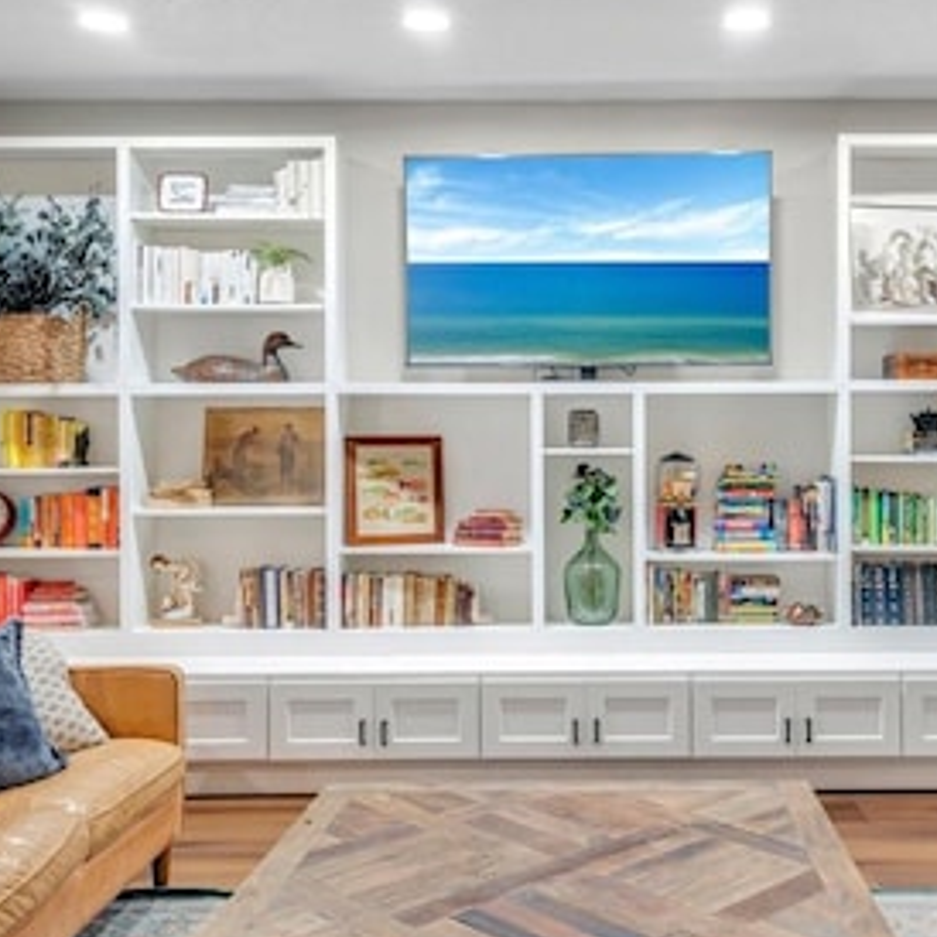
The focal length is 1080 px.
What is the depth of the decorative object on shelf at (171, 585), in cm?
432.4
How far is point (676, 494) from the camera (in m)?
4.29
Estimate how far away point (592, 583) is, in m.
4.26
